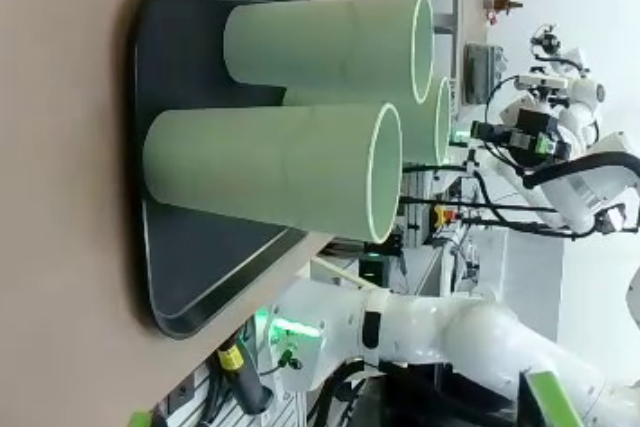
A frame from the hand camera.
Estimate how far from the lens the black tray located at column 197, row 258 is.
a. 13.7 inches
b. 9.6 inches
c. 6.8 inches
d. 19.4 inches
d
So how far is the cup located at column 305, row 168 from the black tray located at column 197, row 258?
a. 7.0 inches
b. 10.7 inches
a
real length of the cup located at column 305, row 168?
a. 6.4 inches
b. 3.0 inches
a
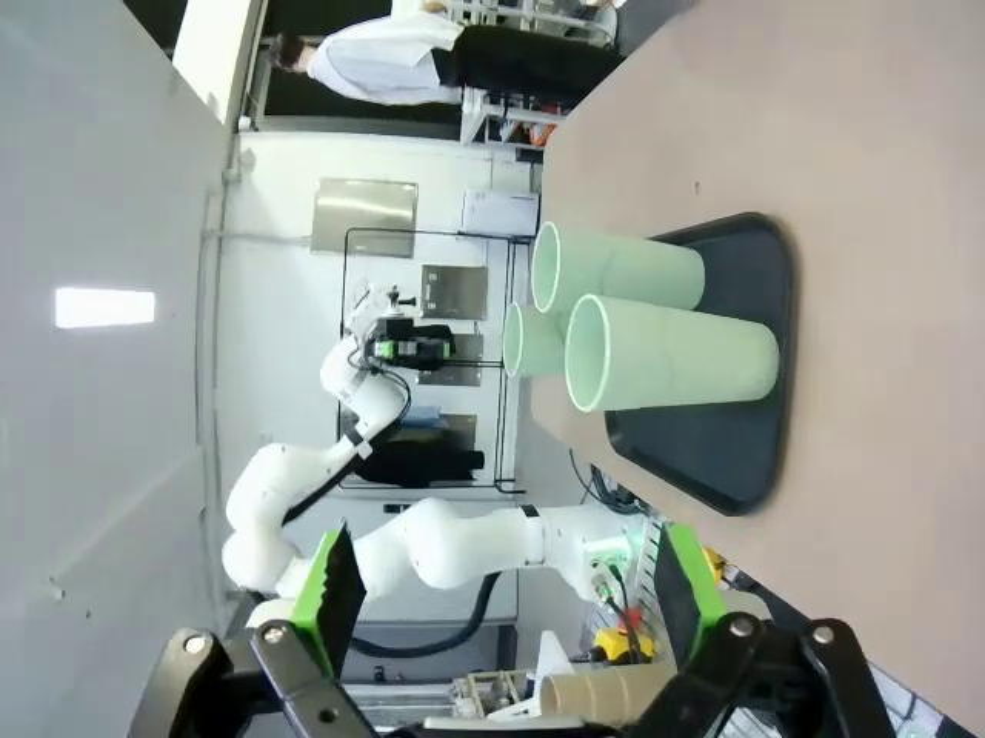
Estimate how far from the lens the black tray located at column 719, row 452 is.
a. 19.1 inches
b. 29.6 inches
a
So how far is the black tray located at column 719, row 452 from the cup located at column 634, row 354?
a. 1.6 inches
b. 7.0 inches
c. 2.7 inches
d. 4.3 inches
b
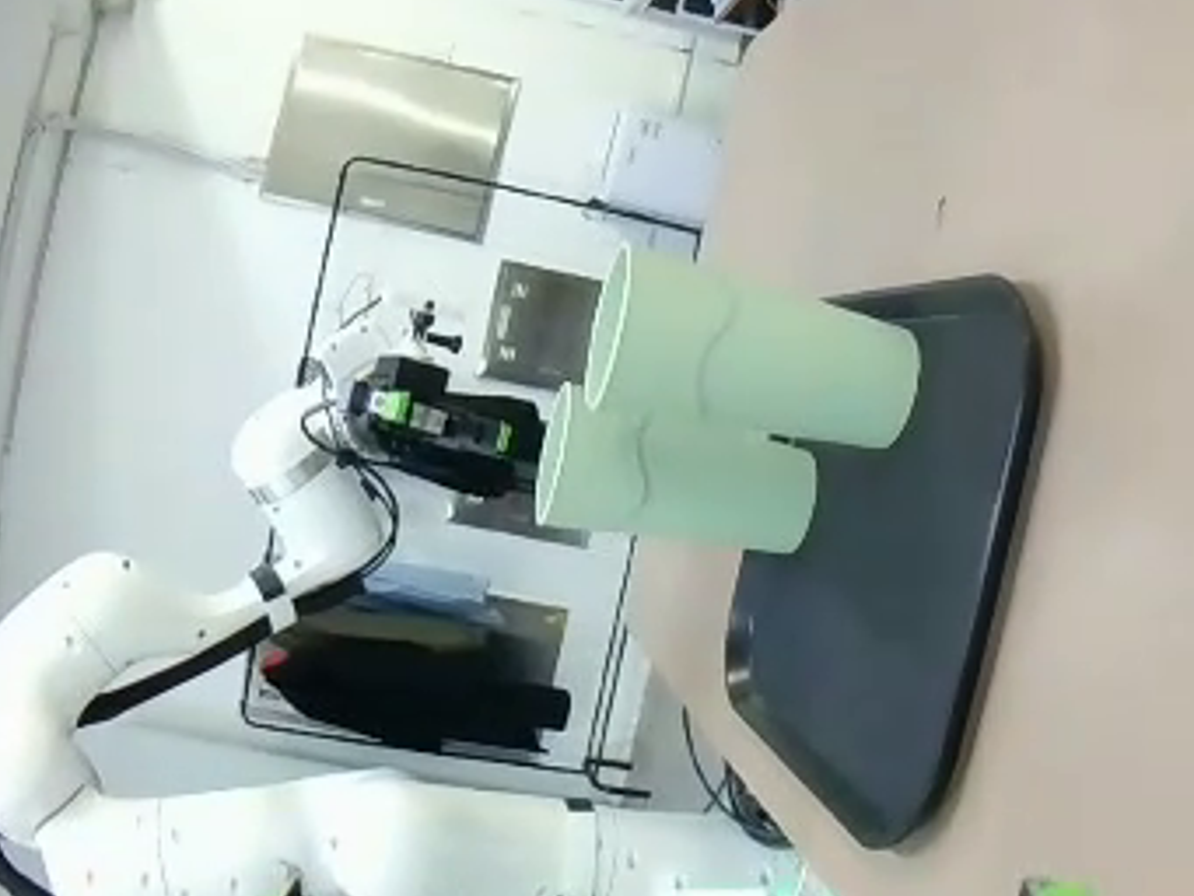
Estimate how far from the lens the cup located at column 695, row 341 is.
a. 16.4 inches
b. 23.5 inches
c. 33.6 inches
b
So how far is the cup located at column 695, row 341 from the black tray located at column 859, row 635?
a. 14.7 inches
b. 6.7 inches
b
